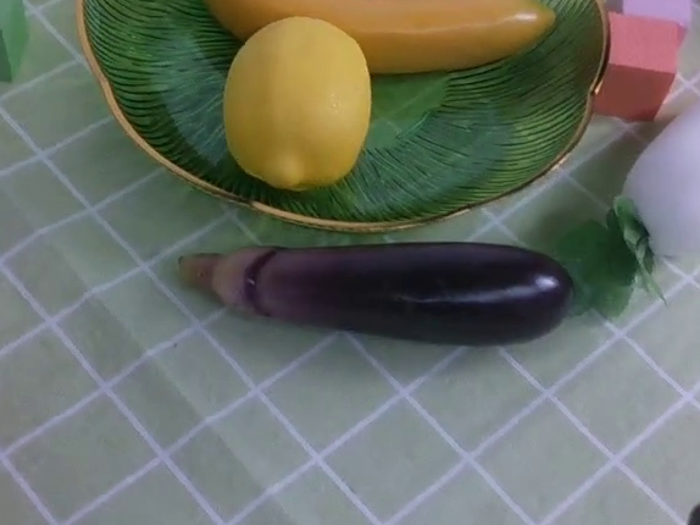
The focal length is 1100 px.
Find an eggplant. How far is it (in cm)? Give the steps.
Position in the image: (396, 289)
Endpoints: (211, 294), (573, 294)
Size in the image = 573 - 211 = 362 px
True size ≈ 15.1 cm
Depth = focal length × true size / size in the image = 1100 × 15.1 / 362 = 45.9 cm
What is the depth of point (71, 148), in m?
0.521
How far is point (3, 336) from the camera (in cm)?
46.1
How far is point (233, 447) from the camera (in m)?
0.447
